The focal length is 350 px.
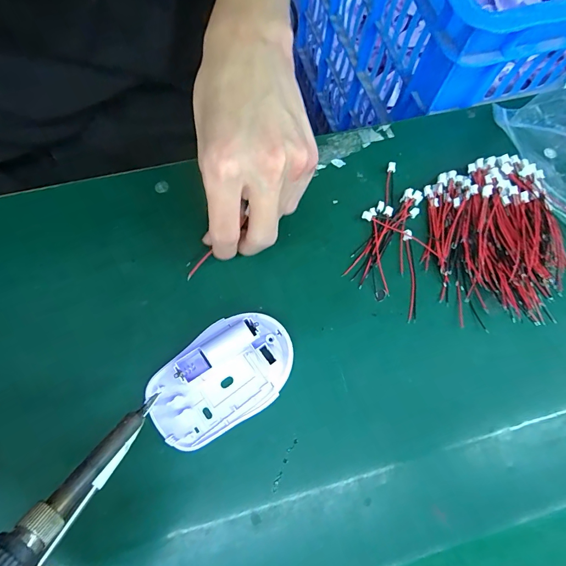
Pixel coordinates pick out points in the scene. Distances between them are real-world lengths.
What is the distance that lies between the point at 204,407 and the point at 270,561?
94 millimetres

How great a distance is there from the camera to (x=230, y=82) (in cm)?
19.7

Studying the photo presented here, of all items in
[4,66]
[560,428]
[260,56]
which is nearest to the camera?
[260,56]

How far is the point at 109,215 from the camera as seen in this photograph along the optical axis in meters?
0.274

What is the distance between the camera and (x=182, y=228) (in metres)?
0.268

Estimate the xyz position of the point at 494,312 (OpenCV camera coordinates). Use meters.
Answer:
(0.151, 0.021, 0.253)

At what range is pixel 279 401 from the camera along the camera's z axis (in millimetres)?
233

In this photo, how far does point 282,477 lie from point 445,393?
0.120 metres

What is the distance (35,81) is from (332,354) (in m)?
0.305

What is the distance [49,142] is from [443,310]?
364 mm

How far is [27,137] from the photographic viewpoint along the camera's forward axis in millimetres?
310

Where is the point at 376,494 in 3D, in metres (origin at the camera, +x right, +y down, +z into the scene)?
(0.057, 0.128, 0.214)

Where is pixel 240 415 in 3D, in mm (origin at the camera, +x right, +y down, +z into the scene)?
(-27, 84, 225)

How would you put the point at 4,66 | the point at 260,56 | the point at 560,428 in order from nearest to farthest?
the point at 260,56, the point at 560,428, the point at 4,66

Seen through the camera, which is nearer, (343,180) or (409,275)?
(409,275)

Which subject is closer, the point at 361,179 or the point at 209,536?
the point at 209,536

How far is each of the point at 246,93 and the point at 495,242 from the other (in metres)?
0.200

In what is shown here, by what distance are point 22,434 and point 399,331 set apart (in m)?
0.254

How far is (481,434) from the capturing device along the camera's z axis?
0.742ft

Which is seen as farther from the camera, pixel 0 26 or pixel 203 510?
pixel 0 26

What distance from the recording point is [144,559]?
19.4 cm

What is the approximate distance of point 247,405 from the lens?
227 mm

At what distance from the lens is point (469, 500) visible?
0.214 meters
